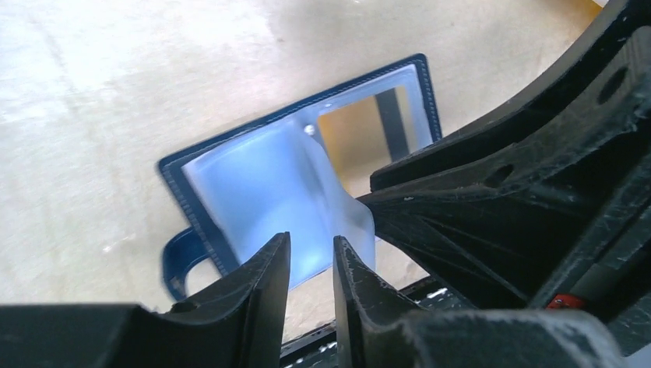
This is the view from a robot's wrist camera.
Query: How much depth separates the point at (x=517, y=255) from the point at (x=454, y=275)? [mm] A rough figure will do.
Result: 23 millimeters
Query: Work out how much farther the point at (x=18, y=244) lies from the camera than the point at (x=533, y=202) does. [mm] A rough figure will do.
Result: 73 millimeters
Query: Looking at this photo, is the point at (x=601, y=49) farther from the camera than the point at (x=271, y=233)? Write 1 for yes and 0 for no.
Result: 0
